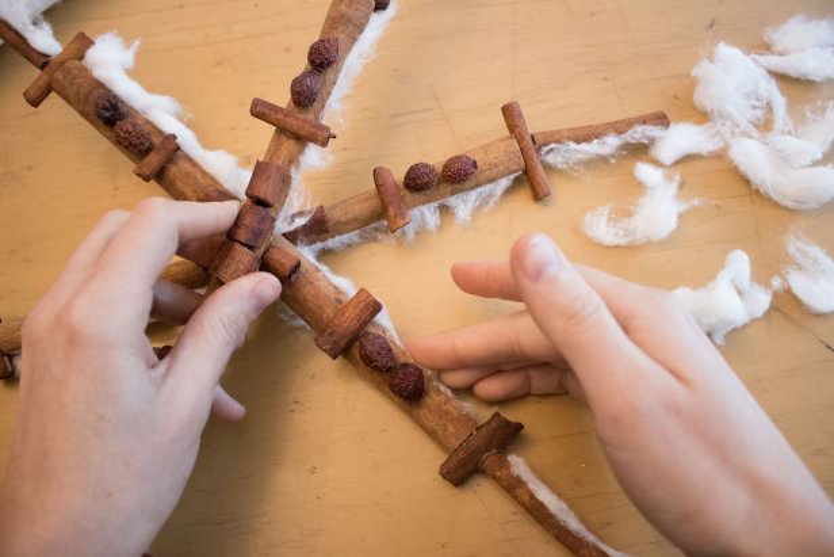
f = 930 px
(1) Please tell me the depth of the cinnamon stick at pixel (488, 172) as seen from the camera. [cm] No need to be exact.
Solution: Maybe 39 centimeters.
(2) Please tell me the depth of the short cinnamon stick piece at pixel (525, 149) as seen from the camera. [cm] No need to be exact.
Solution: Maybe 39 centimeters.
(3) Please tell me the depth of the surface at (249, 469) as seen from the camera. [cm] No need to be exact.
Solution: Maybe 37 centimeters.
(4) Please tell me the depth of the surface at (586, 145) as seen from the camera. [cm] No need to be exact.
Solution: Maybe 40 centimeters.
(5) Please tell me the depth of the surface at (282, 407) as seen from the camera. [cm] No need to be exact.
Solution: Maybe 38 centimeters.
